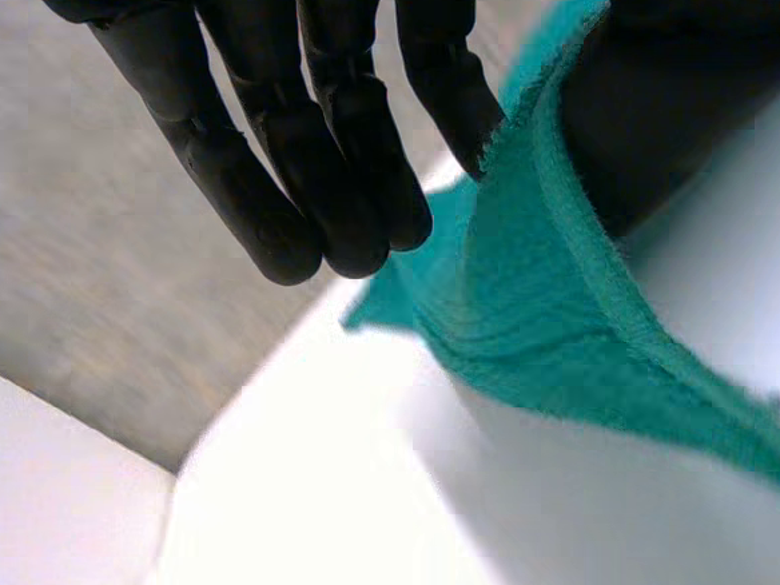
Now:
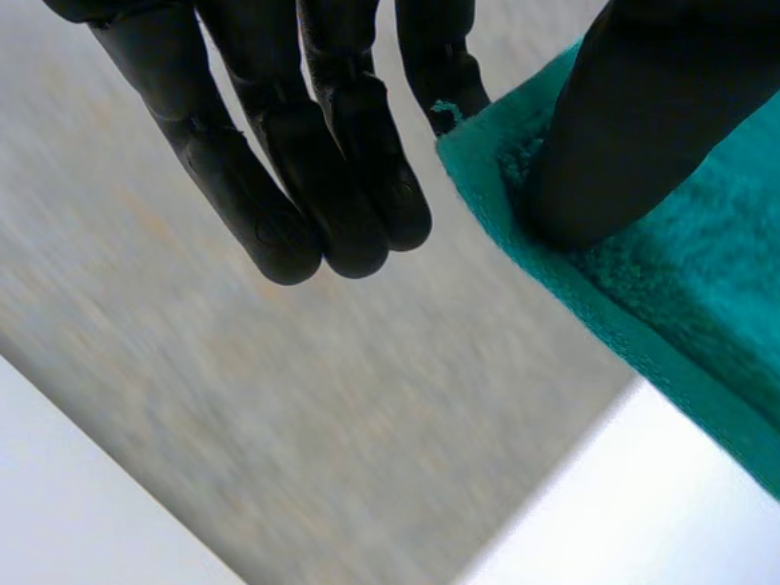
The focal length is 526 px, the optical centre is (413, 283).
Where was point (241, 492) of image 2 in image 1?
out of view
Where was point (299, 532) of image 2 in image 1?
[48, 295]
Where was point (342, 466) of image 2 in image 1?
[97, 206]
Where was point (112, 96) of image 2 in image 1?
out of view
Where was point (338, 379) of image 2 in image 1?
[69, 81]
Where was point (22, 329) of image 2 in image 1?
out of view
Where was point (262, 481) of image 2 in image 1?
out of view
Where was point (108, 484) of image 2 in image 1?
out of view
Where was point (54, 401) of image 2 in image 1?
out of view
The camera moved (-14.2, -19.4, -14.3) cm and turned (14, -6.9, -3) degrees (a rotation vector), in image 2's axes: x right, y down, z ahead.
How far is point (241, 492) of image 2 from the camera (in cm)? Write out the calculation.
Match in image 1: out of view, so can't triangulate
Depth: about 63.6 cm
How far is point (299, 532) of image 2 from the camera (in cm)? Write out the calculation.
Match in image 1: (48, 295)
Lens distortion: small
Corrected for the turn = (48, 295) rotated by (-14, 6.9, 3) degrees = (122, 404)
Shift in x = 122 - 299 = -177 px
Pixels from centre = 122 - 413 = -291 px
Depth = (focal length * move right - pixels from centre * move ahead) / shift = (526 * (-14.2) - (-291) * (-14.3)) / (-177) = (-7469.2 - 4161.3) / (-177) = -11630.5 / (-177) = 65.7 cm
